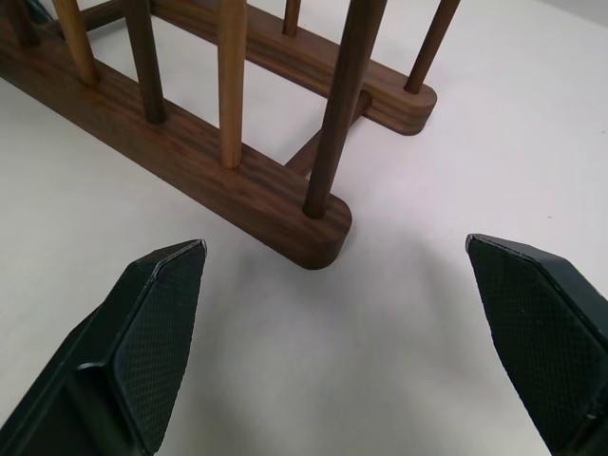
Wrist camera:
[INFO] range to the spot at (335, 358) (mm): 117
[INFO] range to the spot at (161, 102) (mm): 143
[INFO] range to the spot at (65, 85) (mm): 156
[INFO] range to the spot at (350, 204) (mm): 158
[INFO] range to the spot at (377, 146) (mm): 186
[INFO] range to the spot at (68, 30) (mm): 139
